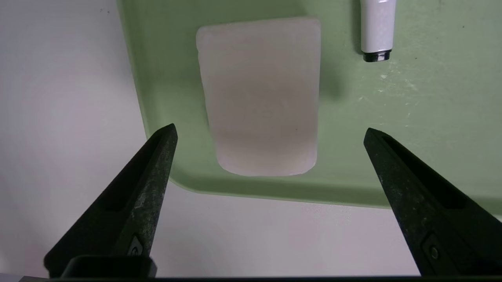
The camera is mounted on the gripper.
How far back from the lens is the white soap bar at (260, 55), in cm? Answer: 11.9 centimetres
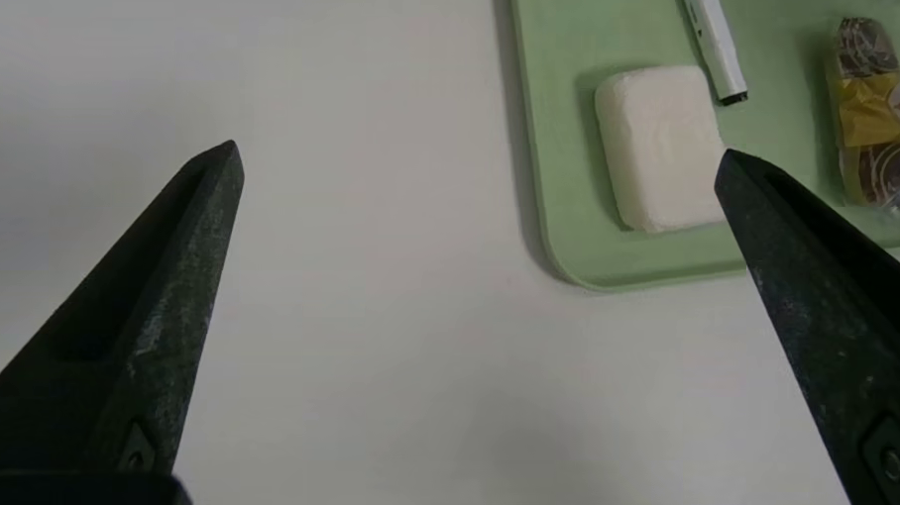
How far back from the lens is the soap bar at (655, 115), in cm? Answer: 33.1 centimetres
